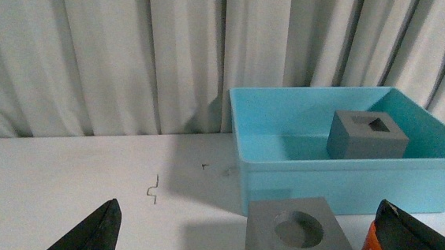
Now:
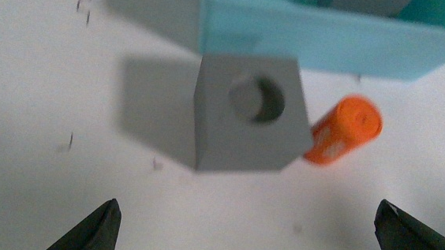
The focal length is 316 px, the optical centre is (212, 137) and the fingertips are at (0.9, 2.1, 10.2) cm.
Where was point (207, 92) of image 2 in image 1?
[257, 227]
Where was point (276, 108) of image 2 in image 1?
[317, 235]
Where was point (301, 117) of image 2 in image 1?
[340, 237]
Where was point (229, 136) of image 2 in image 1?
out of view
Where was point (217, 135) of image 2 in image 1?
out of view
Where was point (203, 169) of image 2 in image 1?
out of view
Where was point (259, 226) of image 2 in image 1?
out of view
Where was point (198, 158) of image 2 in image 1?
out of view
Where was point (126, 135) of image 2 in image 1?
out of view
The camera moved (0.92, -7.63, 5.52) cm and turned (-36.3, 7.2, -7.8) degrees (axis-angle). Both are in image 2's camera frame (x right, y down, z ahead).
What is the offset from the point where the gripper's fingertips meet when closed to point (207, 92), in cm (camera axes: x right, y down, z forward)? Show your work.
In image 1: (257, 227)
Lens distortion: small
Without the rotation = (257, 227) rotated by (36.3, -7.2, 7.8) degrees = (218, 23)
Shift in y = 23 - 92 = -69 px
Pixels from centre = 23 - 137 = -114 px
Depth = (focal length * move down - pixels from centre * move ahead) / shift = (316 * (-7.63) - (-114) * 5.52) / (-69) = (-2411.08 - (-629.28)) / (-69) = -1781.8 / (-69) = 25.8 cm
Right of the camera = (x - centre x) * depth / focal length = (207 - 212) * 25.8 / 316 = -0.4 cm
Down from the camera = (y - centre y) * depth / focal length = (92 - 137) * 25.8 / 316 = -3.7 cm
Offset = (right, down, depth) - fingertips = (-0.4, -3.7, 25.8) - (0.9, 2.1, 10.2) = (-1.3, -5.8, 15.6) cm
Is that point where the fingertips would close? no
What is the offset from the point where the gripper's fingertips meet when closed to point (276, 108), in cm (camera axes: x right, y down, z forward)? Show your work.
In image 1: (317, 235)
Lens distortion: small
Without the rotation = (317, 235) rotated by (36.3, -7.2, 7.8) degrees = (273, 39)
Shift in y = 39 - 108 = -69 px
Pixels from centre = 39 - 137 = -98 px
Depth = (focal length * move down - pixels from centre * move ahead) / shift = (316 * (-7.63) - (-98) * 5.52) / (-69) = (-2411.08 - (-540.96)) / (-69) = -1870.12 / (-69) = 27.1 cm
Right of the camera = (x - centre x) * depth / focal length = (276 - 212) * 27.1 / 316 = 5.5 cm
Down from the camera = (y - centre y) * depth / focal length = (108 - 137) * 27.1 / 316 = -2.5 cm
Offset = (right, down, depth) - fingertips = (5.5, -2.5, 27.1) - (0.9, 2.1, 10.2) = (4.6, -4.6, 16.9) cm
Is that point where the fingertips would close? no
